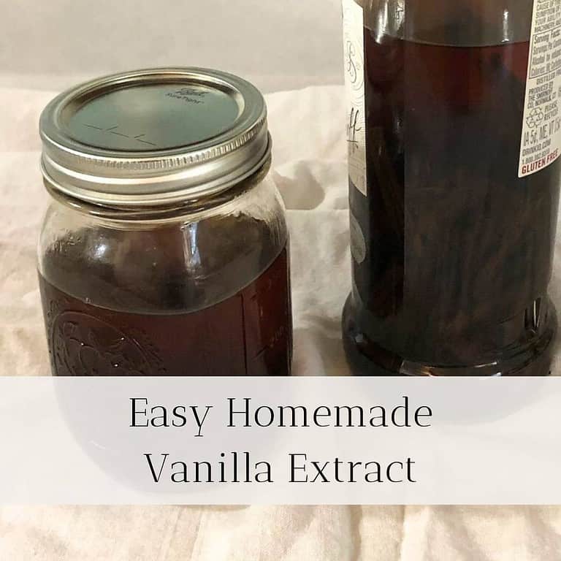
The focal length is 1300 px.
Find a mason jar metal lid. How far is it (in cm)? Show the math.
Position in the image: (153, 136)
Edge pixels: (44, 149), (265, 125)
Size in pixels = √((265 − 44)² + (149 − 125)²) = 222 px
Actual size ≈ 7.1 cm
Depth = focal length × actual size / size in pixels = 1300 × 7.1 / 222 = 41.6 cm
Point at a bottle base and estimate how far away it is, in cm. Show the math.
Position in the image: (399, 365)
Edge pixels: (345, 353), (551, 358)
Size in pixels = √((551 − 345)² + (358 − 353)²) = 206 px
Actual size ≈ 7.6 cm
Depth = focal length × actual size / size in pixels = 1300 × 7.6 / 206 = 48.0 cm
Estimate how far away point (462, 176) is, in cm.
42.5
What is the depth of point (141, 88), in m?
0.450
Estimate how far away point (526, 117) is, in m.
0.418
